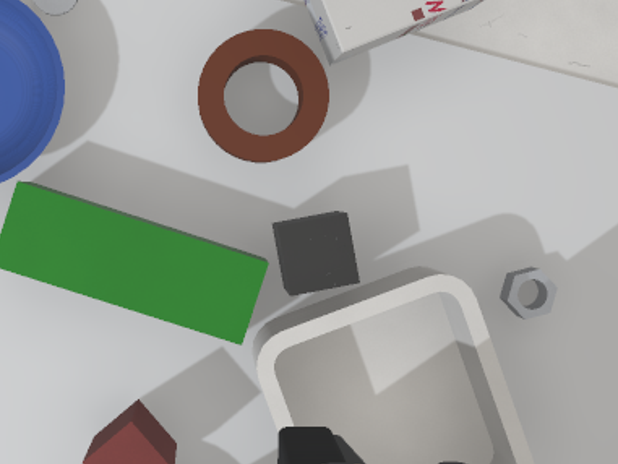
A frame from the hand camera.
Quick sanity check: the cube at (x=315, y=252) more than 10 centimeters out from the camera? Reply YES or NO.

YES

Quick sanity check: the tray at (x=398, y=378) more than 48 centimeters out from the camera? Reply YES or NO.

NO

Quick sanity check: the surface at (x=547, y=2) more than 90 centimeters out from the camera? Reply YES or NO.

NO

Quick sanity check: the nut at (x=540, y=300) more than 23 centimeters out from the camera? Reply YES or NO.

YES

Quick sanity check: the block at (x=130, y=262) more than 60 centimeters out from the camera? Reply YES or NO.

NO

